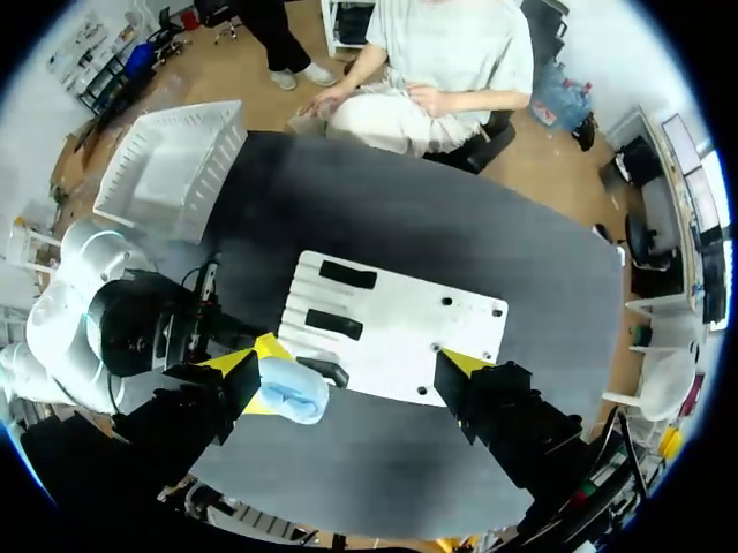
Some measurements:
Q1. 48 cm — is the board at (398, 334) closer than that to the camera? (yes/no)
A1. Yes.

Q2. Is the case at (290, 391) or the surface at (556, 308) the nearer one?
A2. The case at (290, 391).

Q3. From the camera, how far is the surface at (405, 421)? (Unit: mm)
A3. 280 mm.

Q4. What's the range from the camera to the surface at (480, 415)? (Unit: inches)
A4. 2.5 in.

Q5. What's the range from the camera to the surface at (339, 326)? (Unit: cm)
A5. 28.2 cm.

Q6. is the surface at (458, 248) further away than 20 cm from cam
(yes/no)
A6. Yes.

